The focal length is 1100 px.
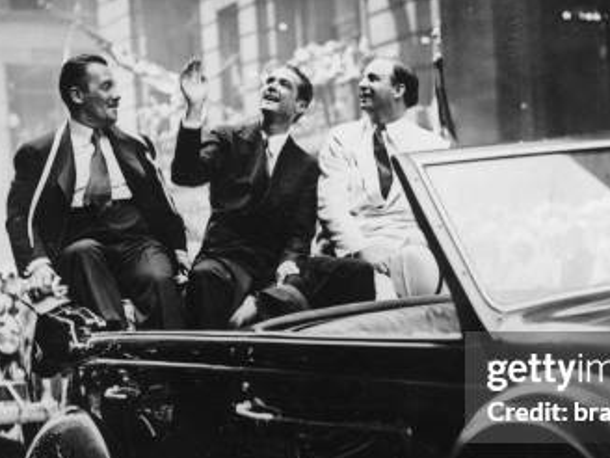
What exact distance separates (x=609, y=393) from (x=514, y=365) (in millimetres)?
183

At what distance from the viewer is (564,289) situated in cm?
195

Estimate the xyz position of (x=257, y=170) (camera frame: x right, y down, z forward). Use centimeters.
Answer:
(-15, -18, 341)

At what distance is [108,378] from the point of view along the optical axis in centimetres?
291

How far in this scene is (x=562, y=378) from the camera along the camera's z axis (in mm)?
1629

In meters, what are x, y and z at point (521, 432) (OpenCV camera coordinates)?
(0.32, 0.30, 1.63)

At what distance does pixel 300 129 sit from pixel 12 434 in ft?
4.78

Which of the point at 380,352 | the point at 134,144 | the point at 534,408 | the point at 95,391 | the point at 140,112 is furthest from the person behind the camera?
the point at 140,112

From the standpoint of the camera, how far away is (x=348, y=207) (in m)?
2.92

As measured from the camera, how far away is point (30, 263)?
11.0 feet

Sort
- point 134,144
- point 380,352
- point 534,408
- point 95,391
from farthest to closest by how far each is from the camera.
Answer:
point 134,144 > point 95,391 > point 380,352 > point 534,408

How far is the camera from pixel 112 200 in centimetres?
348

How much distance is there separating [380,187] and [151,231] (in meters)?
0.97

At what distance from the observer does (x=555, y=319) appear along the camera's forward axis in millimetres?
1807

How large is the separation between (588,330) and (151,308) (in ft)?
6.27

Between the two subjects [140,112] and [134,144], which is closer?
[134,144]

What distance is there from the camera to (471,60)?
123 inches

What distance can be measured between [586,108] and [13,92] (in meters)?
2.13

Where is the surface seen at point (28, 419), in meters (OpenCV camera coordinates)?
(-0.88, 0.61, 3.58)

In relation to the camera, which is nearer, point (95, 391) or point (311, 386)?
point (311, 386)

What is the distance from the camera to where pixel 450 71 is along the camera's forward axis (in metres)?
3.16

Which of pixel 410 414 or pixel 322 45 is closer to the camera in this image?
pixel 410 414

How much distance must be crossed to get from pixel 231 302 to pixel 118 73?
4.29 feet
